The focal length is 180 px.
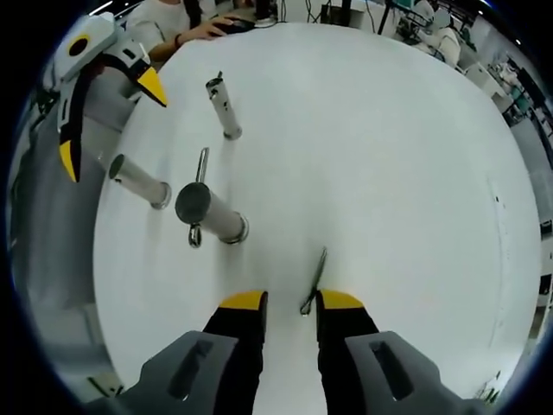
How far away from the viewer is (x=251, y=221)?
13.8 cm

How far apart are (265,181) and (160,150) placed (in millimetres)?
132

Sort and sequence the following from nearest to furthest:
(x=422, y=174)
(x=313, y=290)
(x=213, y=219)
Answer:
(x=213, y=219)
(x=313, y=290)
(x=422, y=174)

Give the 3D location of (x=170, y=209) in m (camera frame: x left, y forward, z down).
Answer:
(0.103, 0.142, -0.001)

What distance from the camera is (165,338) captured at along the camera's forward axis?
0.109 metres

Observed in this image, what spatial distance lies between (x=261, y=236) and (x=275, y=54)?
27.1cm

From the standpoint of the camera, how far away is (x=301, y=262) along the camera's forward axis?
0.129 meters

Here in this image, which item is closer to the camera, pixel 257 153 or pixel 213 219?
pixel 213 219

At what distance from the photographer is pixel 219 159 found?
0.154 metres

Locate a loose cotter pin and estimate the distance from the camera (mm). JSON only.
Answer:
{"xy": [317, 277], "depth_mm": 125}

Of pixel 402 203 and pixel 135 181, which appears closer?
pixel 135 181

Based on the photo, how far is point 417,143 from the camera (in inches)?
6.22

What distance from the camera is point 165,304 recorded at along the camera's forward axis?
11.9 cm

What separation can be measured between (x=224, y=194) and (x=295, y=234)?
0.216ft

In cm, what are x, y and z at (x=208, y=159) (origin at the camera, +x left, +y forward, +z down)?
(7.1, 15.4, -4.7)

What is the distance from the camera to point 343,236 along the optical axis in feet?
0.437

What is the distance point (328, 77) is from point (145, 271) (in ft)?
0.985

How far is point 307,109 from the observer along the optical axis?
6.63 inches
